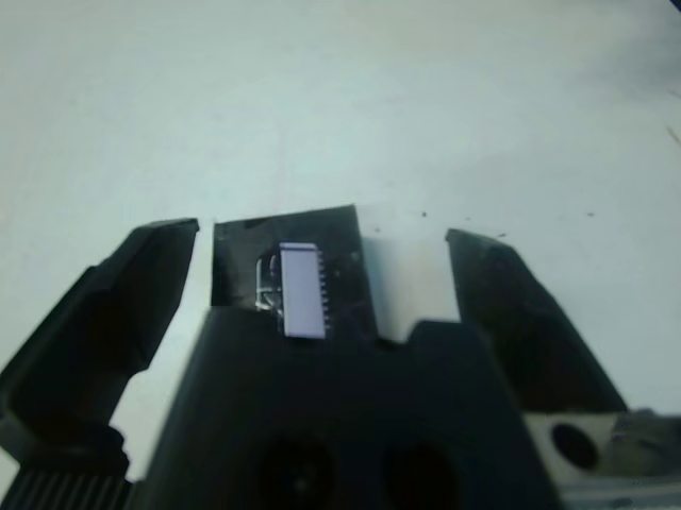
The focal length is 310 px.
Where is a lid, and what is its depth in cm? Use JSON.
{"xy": [325, 249], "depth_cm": 11.0}
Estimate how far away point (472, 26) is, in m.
0.173
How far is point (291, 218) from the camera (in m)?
0.117
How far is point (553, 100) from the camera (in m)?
0.148
